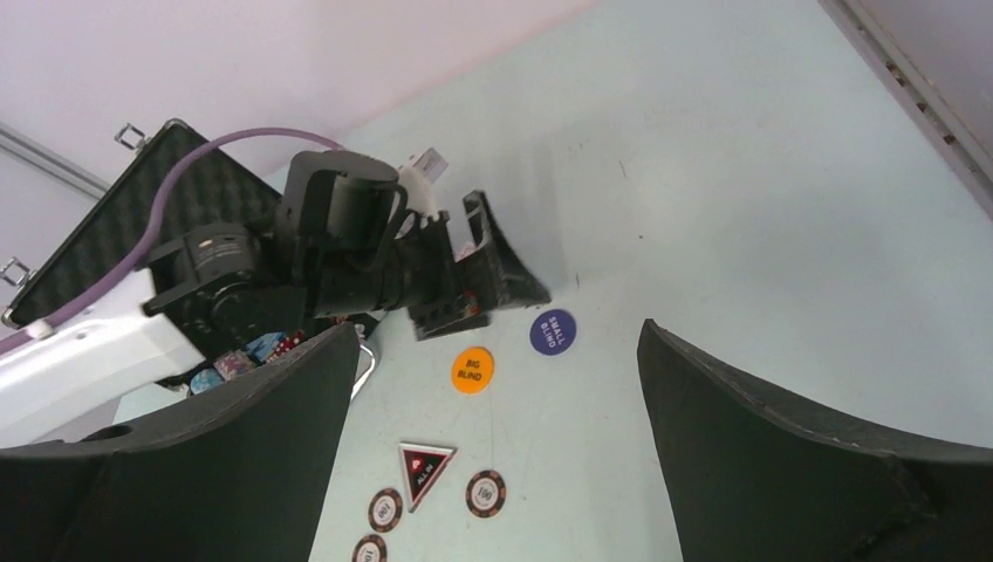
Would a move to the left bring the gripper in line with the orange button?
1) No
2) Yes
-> 2
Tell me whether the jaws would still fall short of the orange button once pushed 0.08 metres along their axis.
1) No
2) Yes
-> 2
